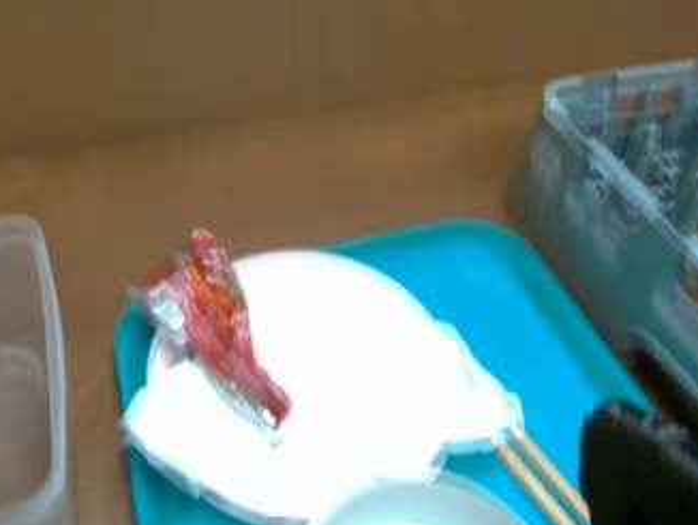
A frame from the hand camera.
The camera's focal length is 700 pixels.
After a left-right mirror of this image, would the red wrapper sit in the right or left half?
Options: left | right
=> right
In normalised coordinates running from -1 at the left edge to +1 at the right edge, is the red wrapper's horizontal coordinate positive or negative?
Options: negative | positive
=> negative
